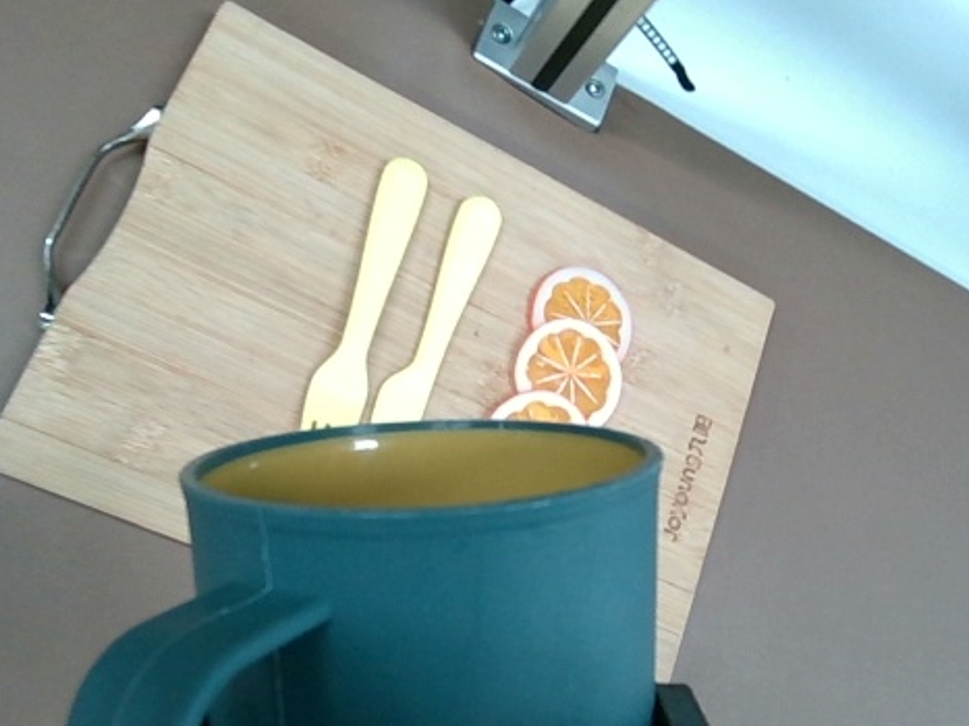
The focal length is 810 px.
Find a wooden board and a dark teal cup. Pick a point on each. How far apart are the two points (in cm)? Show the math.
Wooden board: at (189, 339), depth ≈ 34.7 cm
Dark teal cup: at (409, 646), depth ≈ 10.2 cm
Offset across the image ≈ 13.6 cm
Depth offset = 34.7 - 10.2 = 24.5 cm
Distance = sqrt(offset across the image^2 + depth offset^2) = sqrt(13.6^2 + 24.5^2) = 28.0 cm
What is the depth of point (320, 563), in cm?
10.1
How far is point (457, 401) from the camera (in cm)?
38.4
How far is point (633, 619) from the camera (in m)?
0.120
